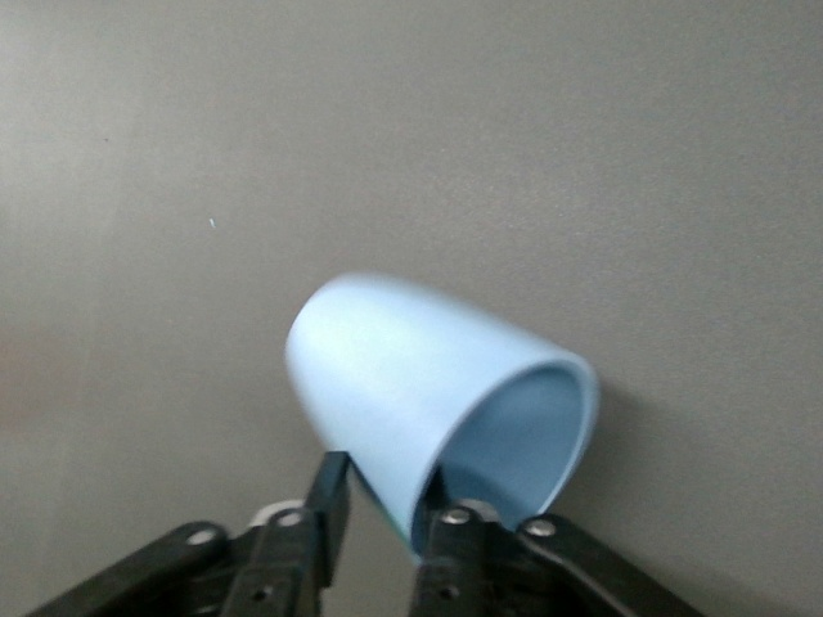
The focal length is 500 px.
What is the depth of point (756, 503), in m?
0.156
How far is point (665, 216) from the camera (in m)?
0.180
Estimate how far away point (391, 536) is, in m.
0.230
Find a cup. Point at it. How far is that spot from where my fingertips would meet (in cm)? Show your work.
Where the fingertips would meet: pixel (384, 502), depth ≈ 16.4 cm
Cup: pixel (416, 382), depth ≈ 14.0 cm
Forward = object depth − fingertip depth = 14.0 − 16.4 = -2.4 cm
Right of the fingertips ≈ 1.0 cm
Down from the fingertips ≈ -4.3 cm
Straight-line distance = √(forward² + right² + down²) = √((-2.4)² + 1.0² + (-4.3)²) = 5.0 cm
